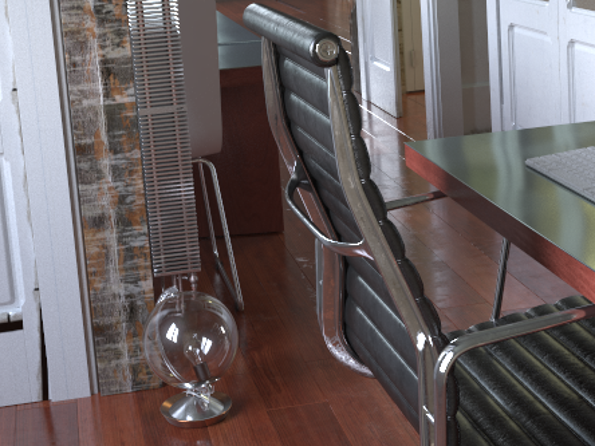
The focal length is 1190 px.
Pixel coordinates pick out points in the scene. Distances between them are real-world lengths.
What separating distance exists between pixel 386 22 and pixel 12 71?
342cm

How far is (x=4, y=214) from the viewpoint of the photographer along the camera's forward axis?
9.20 feet

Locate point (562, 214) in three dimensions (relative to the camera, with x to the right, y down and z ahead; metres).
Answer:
(0.35, -0.01, 1.60)

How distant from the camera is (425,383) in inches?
57.2

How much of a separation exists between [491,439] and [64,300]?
1.45m

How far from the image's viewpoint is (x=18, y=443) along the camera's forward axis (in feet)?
8.91

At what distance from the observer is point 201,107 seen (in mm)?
3224

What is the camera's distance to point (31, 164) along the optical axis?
9.05 feet

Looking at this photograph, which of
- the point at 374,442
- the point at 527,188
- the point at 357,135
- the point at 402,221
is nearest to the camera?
the point at 357,135

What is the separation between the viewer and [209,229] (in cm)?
384

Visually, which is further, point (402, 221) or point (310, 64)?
point (402, 221)

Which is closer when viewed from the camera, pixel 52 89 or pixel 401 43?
pixel 52 89

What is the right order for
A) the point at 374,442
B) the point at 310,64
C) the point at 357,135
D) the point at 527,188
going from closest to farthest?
the point at 357,135 → the point at 310,64 → the point at 527,188 → the point at 374,442

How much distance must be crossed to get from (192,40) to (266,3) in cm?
886

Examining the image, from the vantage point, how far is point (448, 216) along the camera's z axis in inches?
165

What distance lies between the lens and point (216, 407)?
2773mm

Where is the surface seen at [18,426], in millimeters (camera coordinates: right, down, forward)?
(-649, 469, 2802)

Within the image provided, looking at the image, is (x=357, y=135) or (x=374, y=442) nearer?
(x=357, y=135)

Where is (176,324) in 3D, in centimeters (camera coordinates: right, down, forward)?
(-27, 22, 265)

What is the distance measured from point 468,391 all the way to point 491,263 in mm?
1931

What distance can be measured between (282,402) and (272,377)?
0.50 ft

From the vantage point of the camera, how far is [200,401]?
2.77 metres

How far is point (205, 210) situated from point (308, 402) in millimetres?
1133
